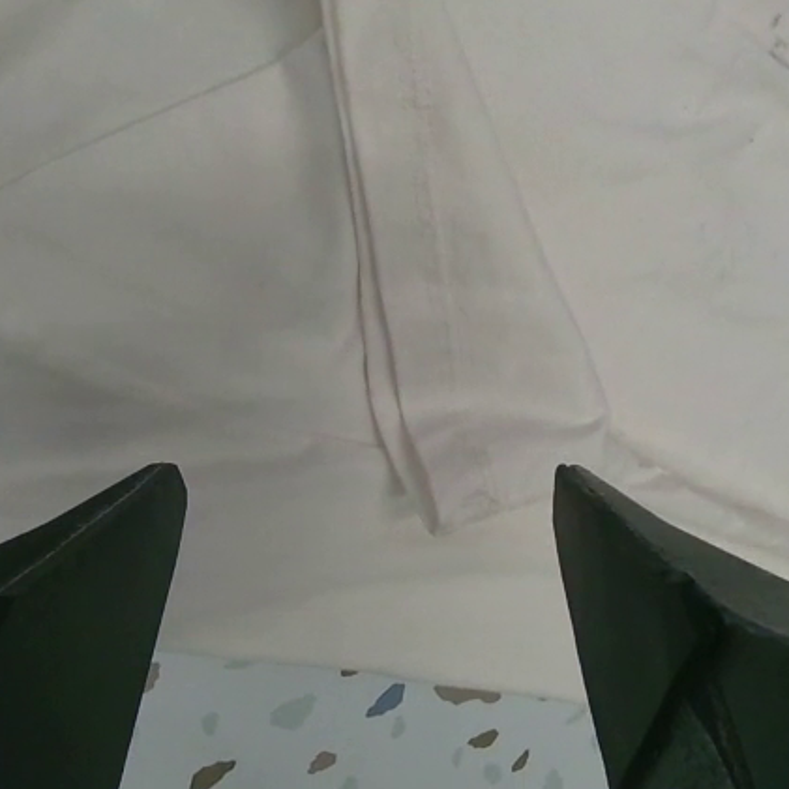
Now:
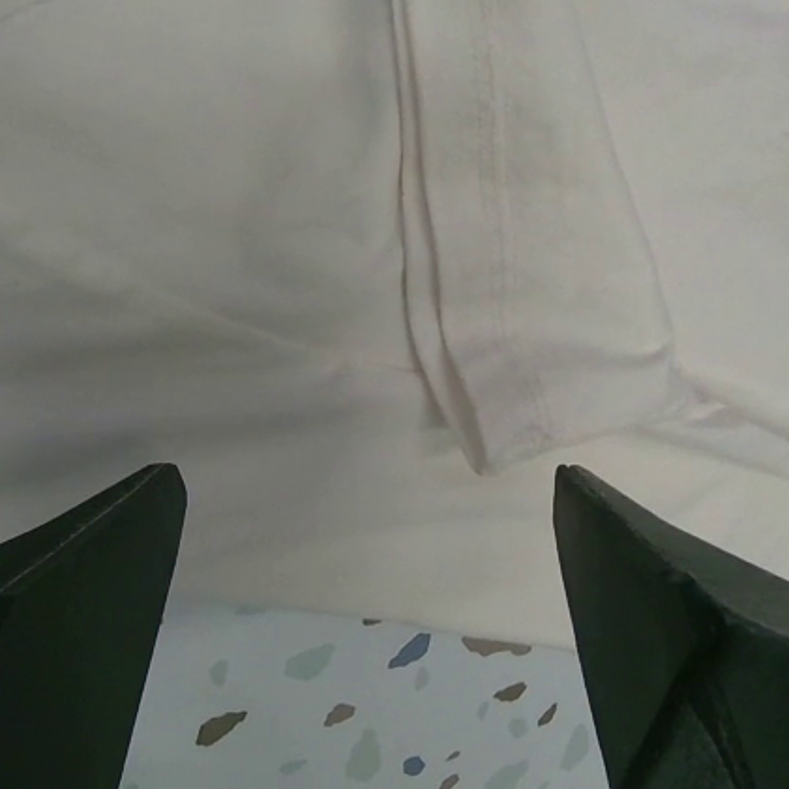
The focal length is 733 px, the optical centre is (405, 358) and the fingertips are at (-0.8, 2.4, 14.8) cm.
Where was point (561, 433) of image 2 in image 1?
[506, 498]
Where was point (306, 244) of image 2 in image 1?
[280, 341]
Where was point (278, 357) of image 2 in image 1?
[258, 437]
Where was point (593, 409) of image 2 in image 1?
[535, 475]
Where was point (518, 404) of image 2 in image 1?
[466, 472]
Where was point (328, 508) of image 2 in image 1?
[305, 569]
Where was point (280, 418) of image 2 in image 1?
[260, 490]
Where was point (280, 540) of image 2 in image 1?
[263, 599]
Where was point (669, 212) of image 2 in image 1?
[599, 300]
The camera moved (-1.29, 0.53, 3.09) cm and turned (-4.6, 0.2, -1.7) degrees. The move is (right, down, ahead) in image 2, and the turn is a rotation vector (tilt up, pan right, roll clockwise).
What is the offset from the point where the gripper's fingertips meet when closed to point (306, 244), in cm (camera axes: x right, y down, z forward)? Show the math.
In image 1: (280, 341)
Lens distortion: small
Without the rotation = (280, 341) rotated by (4.6, -0.2, 1.7) degrees = (278, 278)
Shift in y = 278 − 244 = 34 px
Pixels from centre = 278 − 358 = -80 px
Depth = (focal length × move down − pixels from centre × move ahead) ÷ shift = (733 × 0.53 − (-80) × 3.09) ÷ 34 = (388.49 − (-247.2)) ÷ 34 = 635.69 ÷ 34 = 18.7 cm
Right of the camera = (x − centre x) × depth ÷ focal length = (306 − 405) × 18.7 ÷ 733 = -2.5 cm
Down from the camera = (y − centre y) × depth ÷ focal length = (244 − 358) × 18.7 ÷ 733 = -2.9 cm
Offset = (right, down, depth) − fingertips = (-2.5, -2.9, 18.7) − (-0.8, 2.4, 14.8) = (-1.7, -5.3, 3.9) cm
Would the fingertips close on that exact spot? no
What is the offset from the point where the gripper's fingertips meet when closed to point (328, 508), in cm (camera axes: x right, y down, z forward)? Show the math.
In image 1: (305, 569)
Lens distortion: small
Without the rotation = (305, 569) rotated by (4.6, -0.2, 1.7) degrees = (299, 504)
Shift in x = 299 − 328 = -29 px
Pixels from centre = 299 − 405 = -106 px
Depth = (focal length × move right − pixels from centre × move ahead) ÷ shift = (733 × (-1.29) − (-106) × 3.09) ÷ (-29) = (-945.57 − (-327.54)) ÷ (-29) = -618.03 ÷ (-29) = 21.3 cm
Right of the camera = (x − centre x) × depth ÷ focal length = (328 − 405) × 21.3 ÷ 733 = -2.2 cm
Down from the camera = (y − centre y) × depth ÷ focal length = (508 − 358) × 21.3 ÷ 733 = 4.4 cm
Offset = (right, down, depth) − fingertips = (-2.2, 4.4, 21.3) − (-0.8, 2.4, 14.8) = (-1.4, 2.0, 6.5) cm
Would the fingertips close on that exact spot? no
